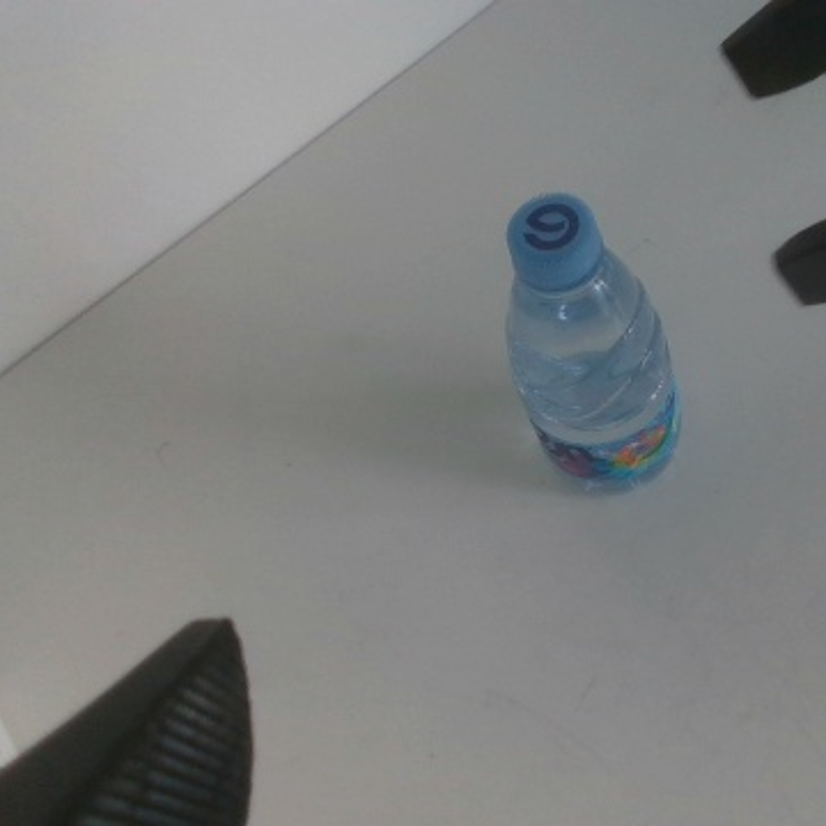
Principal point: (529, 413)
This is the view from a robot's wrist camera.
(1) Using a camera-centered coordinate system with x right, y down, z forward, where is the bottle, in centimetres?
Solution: (2.0, -3.1, 37.0)
